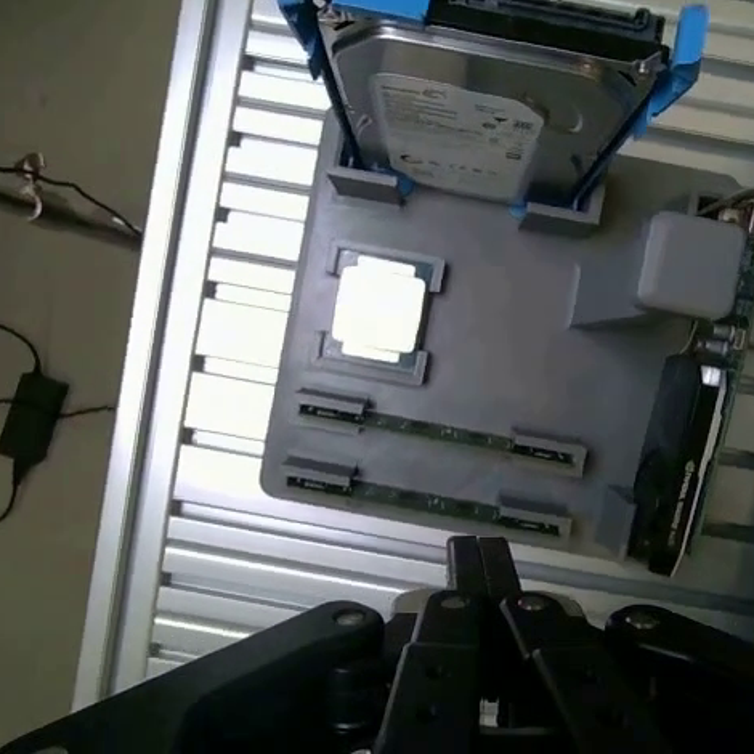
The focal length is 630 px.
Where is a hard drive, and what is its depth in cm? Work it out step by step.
Pixel: (486, 92)
Edge pixels: (313, 59), (646, 119)
Apparent span = √((646 − 313)² + (119 − 59)²) = 338 px
Actual span ≈ 10.8 cm
Distance = focal length × actual span / apparent span = 630 × 10.8 / 338 = 20.1 cm
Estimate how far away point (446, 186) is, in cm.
30.7
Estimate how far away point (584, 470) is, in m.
0.325
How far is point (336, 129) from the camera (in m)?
0.324
